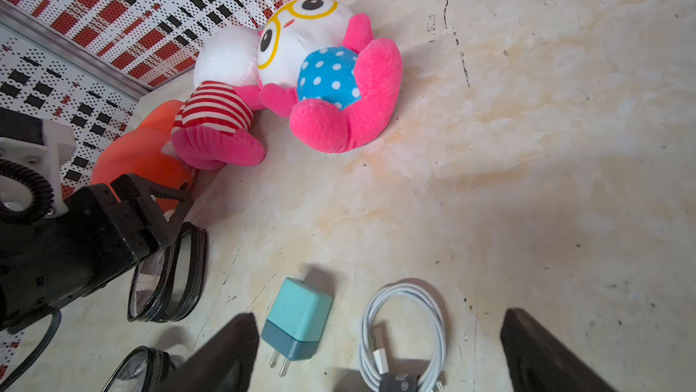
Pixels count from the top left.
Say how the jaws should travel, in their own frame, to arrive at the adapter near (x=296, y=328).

left by 6.2 cm / down by 10.1 cm / forward by 7.8 cm

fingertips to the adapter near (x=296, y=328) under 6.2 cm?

no

